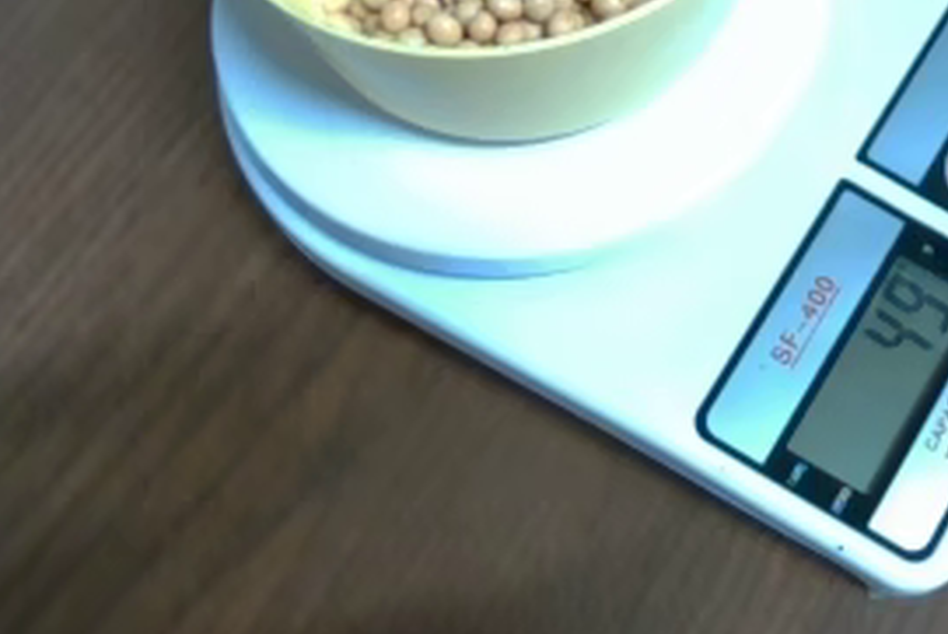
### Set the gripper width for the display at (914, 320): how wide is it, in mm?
about 20 mm

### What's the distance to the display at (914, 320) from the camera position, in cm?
about 24.3 cm

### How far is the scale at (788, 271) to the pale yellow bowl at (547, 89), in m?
about 0.067 m

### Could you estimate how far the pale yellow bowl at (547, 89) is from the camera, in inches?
about 8.4 in

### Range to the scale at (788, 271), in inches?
about 9.7 in

